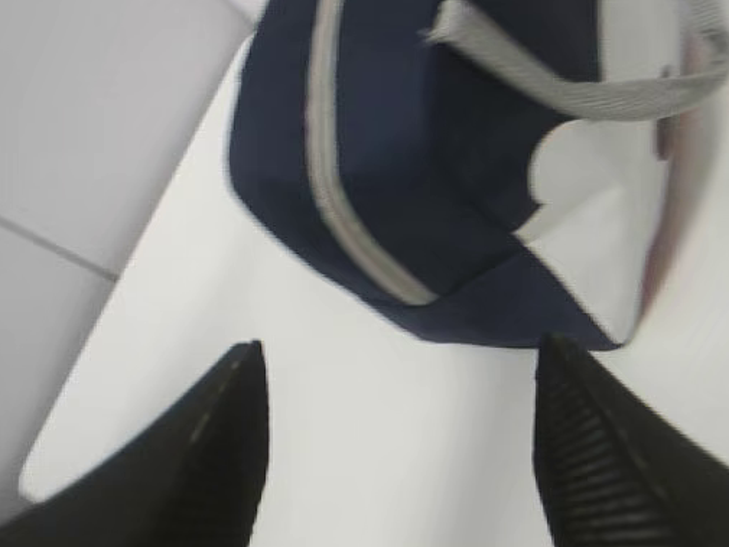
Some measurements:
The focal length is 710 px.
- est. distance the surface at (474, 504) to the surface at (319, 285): 0.248 m
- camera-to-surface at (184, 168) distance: 0.915 m
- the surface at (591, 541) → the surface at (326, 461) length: 0.411 m
